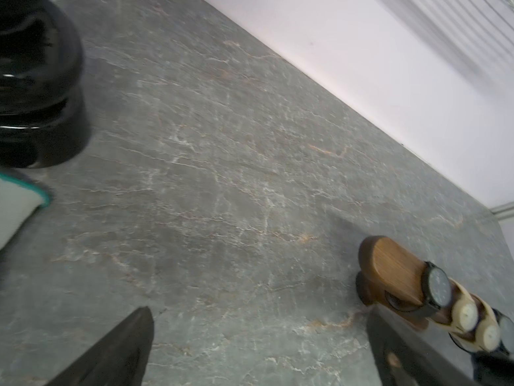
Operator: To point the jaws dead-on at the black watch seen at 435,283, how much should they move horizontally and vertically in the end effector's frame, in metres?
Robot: In the gripper frame, pointing the fingers straight at the black watch seen at 435,283 calls for a shift of 0.207 m right and 0.111 m down.
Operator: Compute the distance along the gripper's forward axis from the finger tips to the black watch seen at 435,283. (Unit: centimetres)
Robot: The black watch seen at 435,283 lies ahead of the gripper tips, along the gripper axis, by 12.1 cm.
